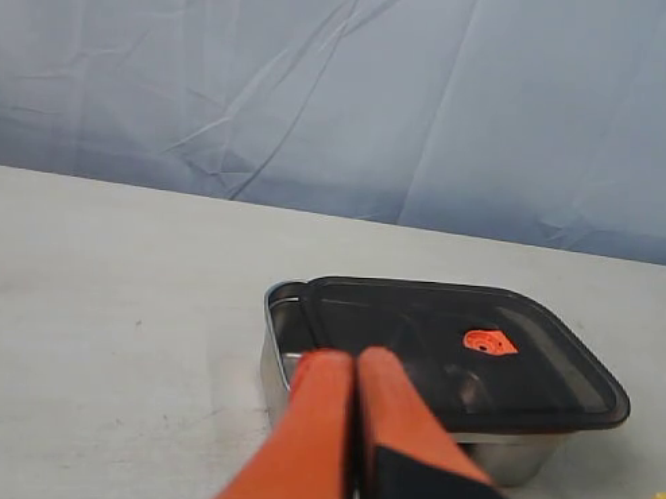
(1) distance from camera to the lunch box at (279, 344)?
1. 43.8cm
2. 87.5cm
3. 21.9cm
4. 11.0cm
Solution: 1
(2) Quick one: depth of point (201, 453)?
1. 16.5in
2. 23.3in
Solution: 1
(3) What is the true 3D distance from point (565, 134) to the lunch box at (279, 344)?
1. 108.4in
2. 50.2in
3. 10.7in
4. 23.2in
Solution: 4
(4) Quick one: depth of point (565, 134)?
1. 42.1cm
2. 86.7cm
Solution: 2
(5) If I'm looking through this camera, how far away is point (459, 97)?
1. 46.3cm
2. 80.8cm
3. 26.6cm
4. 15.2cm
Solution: 2
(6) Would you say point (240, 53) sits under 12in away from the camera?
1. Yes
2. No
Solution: 2
